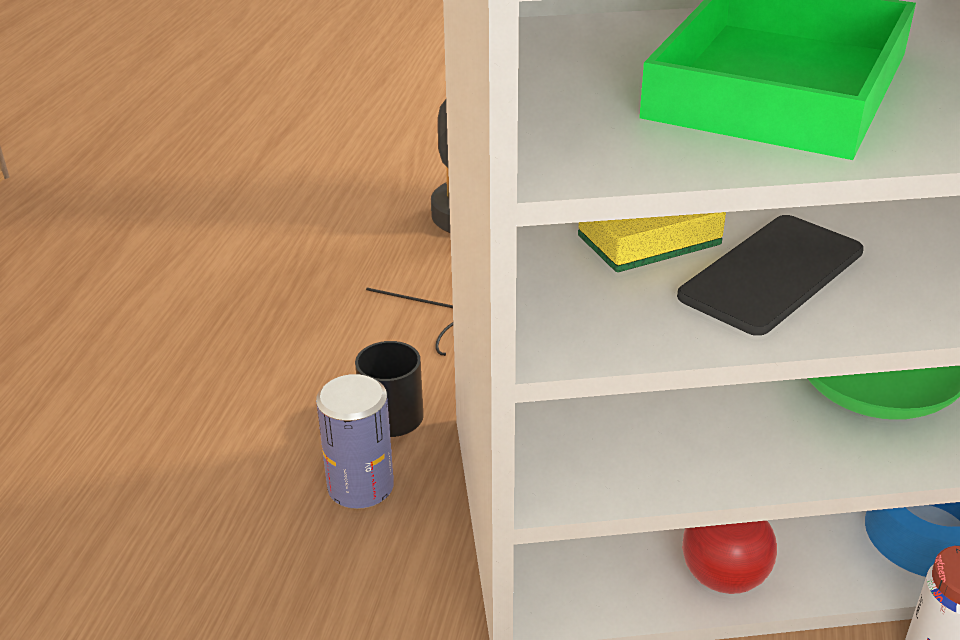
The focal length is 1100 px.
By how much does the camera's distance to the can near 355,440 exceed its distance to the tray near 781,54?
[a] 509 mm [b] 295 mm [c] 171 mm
[c]
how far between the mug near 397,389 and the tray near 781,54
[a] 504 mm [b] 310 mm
[a]
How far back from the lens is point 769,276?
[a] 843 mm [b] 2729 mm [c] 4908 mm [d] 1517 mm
[a]
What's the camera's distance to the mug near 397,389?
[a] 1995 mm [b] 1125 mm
[b]
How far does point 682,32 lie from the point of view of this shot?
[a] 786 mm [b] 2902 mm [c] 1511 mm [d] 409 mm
[a]
